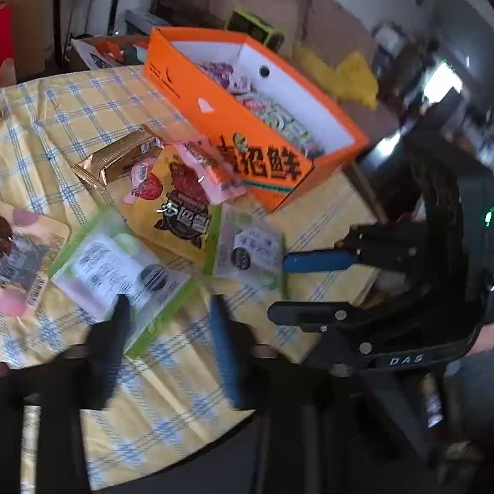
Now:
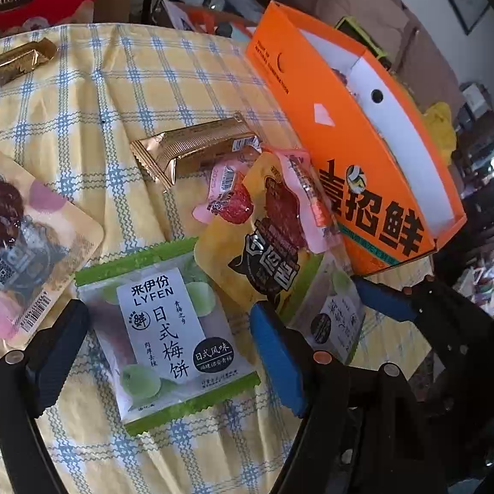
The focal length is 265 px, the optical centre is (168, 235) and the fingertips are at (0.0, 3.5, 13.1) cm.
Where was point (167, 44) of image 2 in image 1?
[81, 87]
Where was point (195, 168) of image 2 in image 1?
[120, 171]
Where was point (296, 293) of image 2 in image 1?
[212, 236]
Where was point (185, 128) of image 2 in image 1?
[106, 147]
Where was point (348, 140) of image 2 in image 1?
[227, 117]
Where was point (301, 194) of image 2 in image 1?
[197, 167]
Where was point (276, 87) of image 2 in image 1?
[170, 95]
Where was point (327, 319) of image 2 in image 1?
[242, 250]
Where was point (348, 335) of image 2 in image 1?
[269, 254]
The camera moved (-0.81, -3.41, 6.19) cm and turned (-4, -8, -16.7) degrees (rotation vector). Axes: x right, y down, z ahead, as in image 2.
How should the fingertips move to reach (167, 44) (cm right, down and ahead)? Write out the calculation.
In image 1: (81, 87)
Lens distortion: too large to triangulate
Depth: about 19.8 cm
Right of the camera: about -0.1 cm
Down from the camera: about -17.6 cm
Offset = (right, down, depth) - fingertips = (-0.1, -17.6, 19.8) - (0.0, 3.5, 13.1) = (-0.1, -21.1, 6.7) cm
Between the fingers? no
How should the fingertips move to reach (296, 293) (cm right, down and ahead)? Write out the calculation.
In image 1: (212, 236)
Lens distortion: too large to triangulate
Depth: about 12.8 cm
Right of the camera: about 6.9 cm
Down from the camera: about 3.1 cm
Offset = (right, down, depth) - fingertips = (6.9, 3.1, 12.8) - (0.0, 3.5, 13.1) = (6.9, -0.4, -0.3) cm
Between the fingers? no
